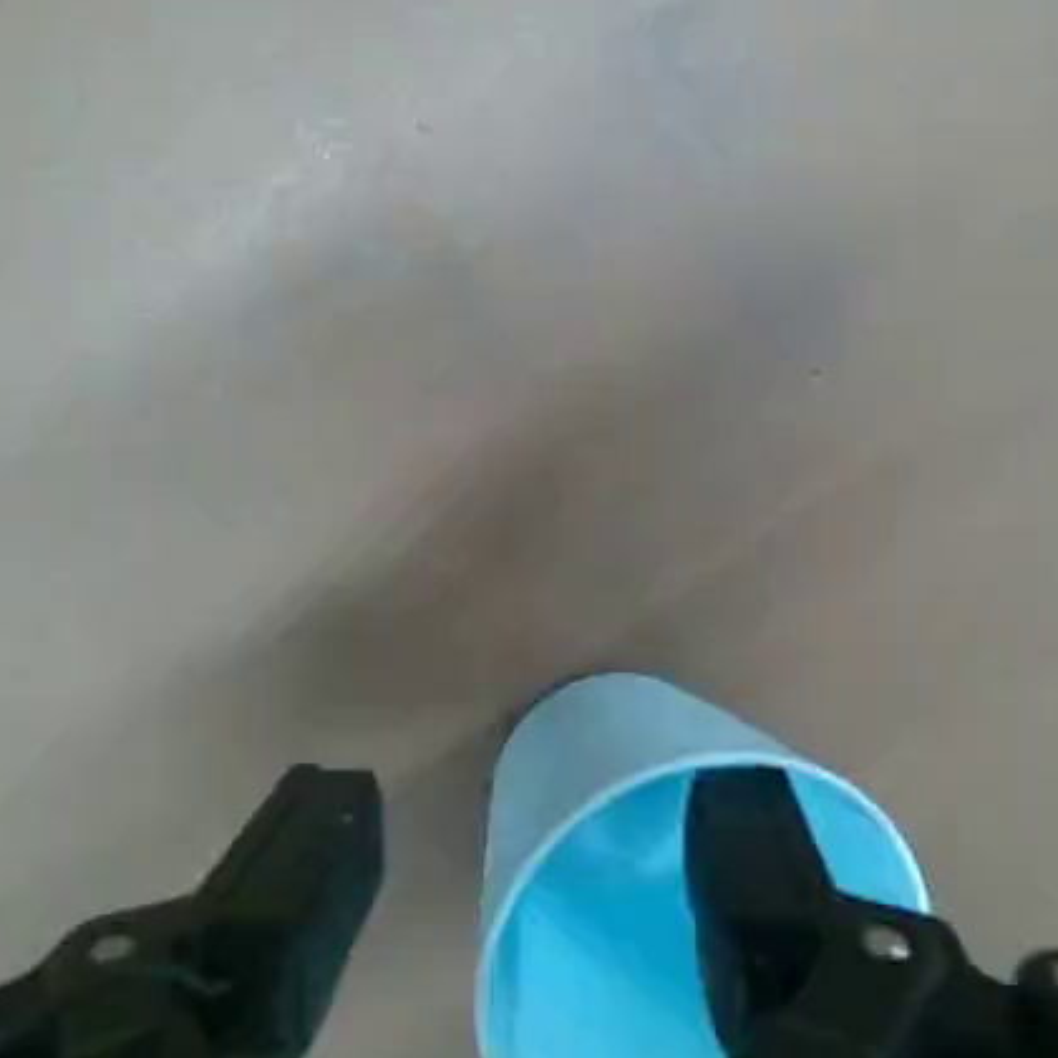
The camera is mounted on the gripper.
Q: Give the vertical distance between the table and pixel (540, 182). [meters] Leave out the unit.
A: 0.000
